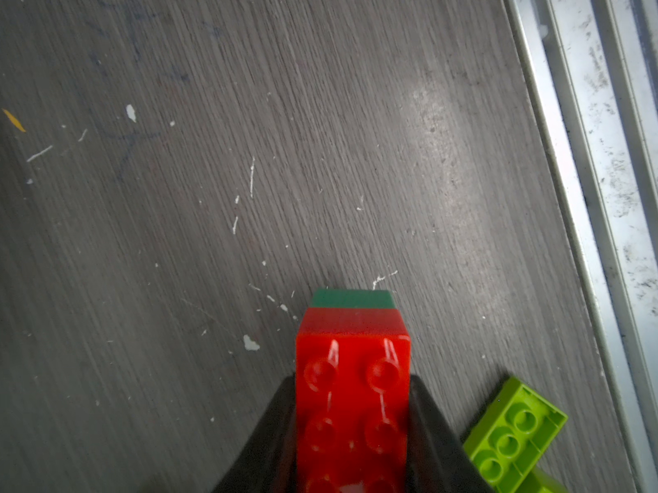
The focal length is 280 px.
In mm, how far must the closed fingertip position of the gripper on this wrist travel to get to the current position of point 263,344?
82

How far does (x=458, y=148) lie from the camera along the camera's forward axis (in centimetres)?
14.8

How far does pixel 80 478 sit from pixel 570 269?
314 mm

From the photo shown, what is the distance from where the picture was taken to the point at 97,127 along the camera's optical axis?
0.159m

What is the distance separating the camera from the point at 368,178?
6.00 inches

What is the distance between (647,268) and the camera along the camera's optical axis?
0.480 ft

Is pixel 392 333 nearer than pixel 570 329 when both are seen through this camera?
Yes

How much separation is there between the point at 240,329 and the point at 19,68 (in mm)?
180

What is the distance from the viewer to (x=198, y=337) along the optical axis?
16.8 centimetres

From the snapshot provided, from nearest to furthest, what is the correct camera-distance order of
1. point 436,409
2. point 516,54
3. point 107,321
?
point 436,409
point 516,54
point 107,321

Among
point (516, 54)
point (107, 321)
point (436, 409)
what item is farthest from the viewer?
point (107, 321)

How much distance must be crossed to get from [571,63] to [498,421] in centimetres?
18.8

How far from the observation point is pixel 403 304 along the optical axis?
15.8cm

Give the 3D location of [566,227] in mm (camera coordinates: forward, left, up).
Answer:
(150, -137, 10)

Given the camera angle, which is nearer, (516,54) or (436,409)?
(436,409)

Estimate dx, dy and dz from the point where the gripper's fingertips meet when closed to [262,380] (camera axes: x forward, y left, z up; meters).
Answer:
(0.071, 0.045, -0.026)

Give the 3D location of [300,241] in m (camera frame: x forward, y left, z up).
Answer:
(0.158, 0.015, 0.003)

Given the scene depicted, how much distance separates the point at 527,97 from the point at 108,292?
0.849 ft

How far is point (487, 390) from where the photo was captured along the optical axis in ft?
0.525

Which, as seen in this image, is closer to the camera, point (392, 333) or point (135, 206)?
point (392, 333)

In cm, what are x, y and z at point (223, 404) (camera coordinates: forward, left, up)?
(17.1, 6.2, -8.8)

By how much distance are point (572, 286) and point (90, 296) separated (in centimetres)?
27.9

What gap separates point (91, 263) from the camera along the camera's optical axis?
16.8cm

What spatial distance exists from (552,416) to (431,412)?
0.456 feet

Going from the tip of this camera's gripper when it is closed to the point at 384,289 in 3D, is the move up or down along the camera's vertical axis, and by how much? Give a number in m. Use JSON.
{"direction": "up", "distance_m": 0.025}

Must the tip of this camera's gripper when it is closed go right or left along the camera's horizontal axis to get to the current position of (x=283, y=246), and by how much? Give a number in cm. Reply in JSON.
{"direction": "left", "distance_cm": 3.1}

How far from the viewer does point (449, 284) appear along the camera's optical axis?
0.510ft
